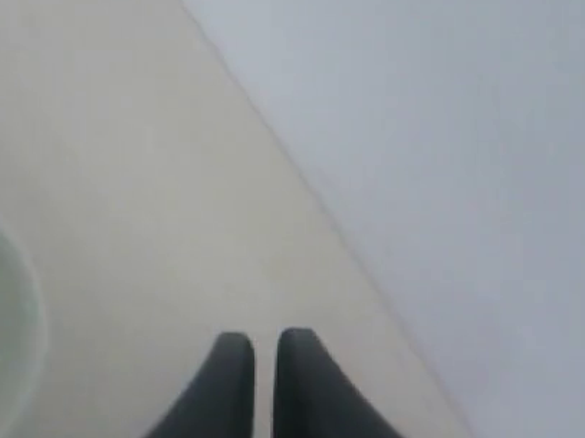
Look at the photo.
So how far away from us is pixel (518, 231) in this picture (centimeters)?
56.0 centimeters
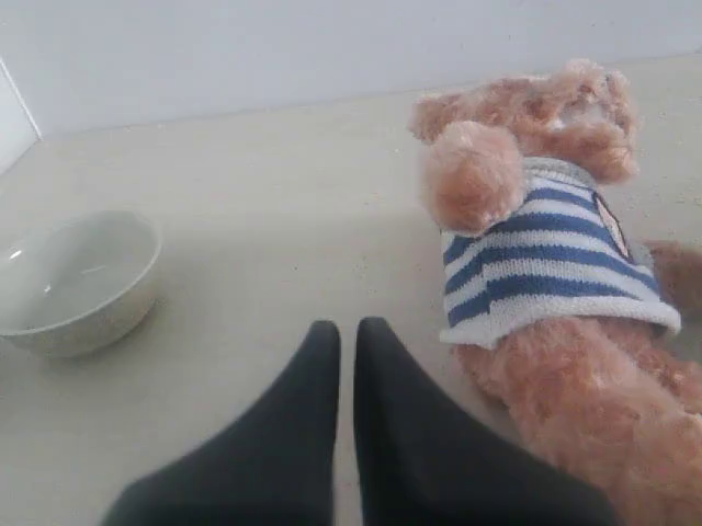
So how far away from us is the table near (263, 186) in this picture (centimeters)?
55.2 centimeters
